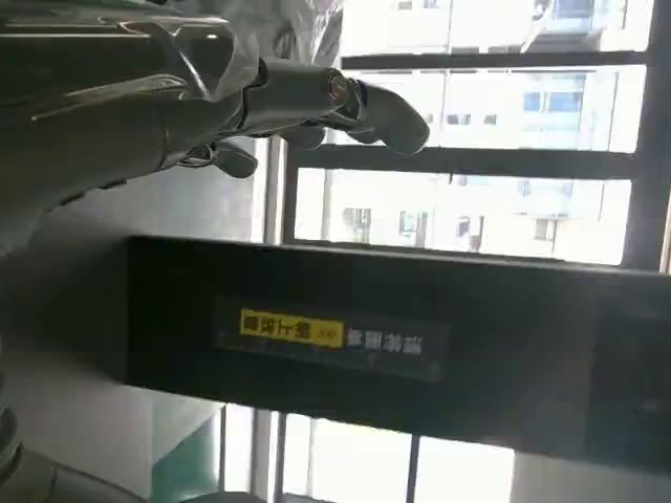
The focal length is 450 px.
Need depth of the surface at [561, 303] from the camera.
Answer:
31.8 cm
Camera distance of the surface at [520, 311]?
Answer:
32.6 cm
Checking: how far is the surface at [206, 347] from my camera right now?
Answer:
39.9 cm
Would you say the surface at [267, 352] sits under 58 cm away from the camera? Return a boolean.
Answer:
true
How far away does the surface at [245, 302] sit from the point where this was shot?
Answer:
38.4 cm
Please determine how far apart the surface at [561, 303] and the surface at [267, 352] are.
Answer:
23.1 cm
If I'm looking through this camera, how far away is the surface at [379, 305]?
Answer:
35.2 cm
